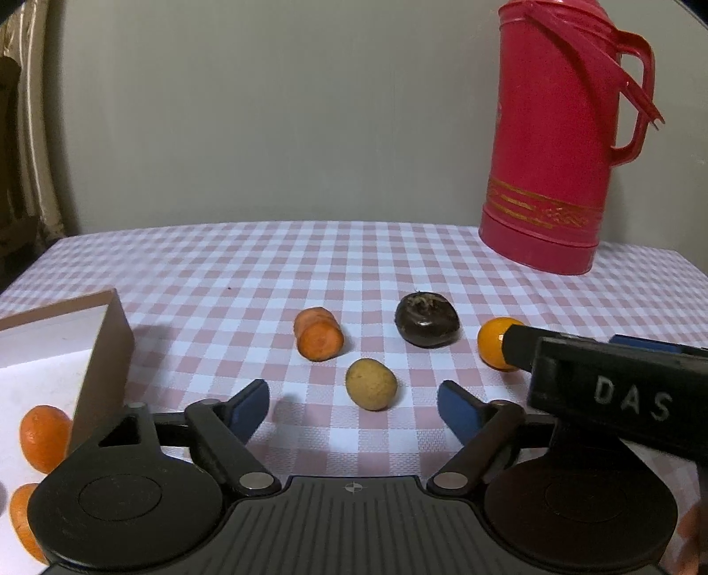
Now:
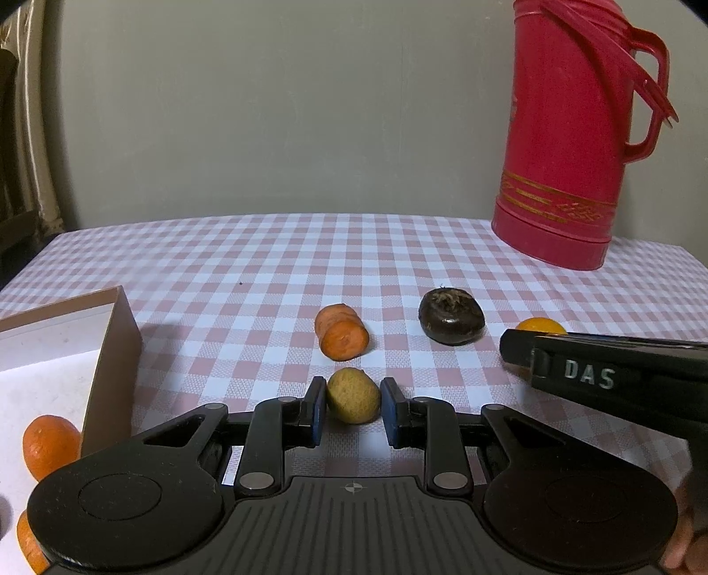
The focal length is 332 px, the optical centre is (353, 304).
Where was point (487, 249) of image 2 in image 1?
[472, 255]
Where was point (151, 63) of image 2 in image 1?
[150, 73]
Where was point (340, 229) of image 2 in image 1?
[328, 236]
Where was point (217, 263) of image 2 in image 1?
[209, 268]
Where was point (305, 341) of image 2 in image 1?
[286, 343]
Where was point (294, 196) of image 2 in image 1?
[286, 203]
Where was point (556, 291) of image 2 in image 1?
[538, 295]
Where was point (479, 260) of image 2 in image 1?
[463, 265]
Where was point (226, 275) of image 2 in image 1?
[217, 280]
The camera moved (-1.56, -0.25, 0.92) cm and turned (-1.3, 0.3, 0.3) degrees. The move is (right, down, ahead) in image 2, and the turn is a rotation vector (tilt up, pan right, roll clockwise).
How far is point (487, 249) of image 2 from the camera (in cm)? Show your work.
In image 1: (472, 255)
Lens distortion: too large to triangulate
Depth: about 32.2 cm
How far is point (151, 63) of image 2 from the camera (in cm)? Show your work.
In image 1: (150, 73)
Lens distortion: too large to triangulate
Depth: about 30.6 cm
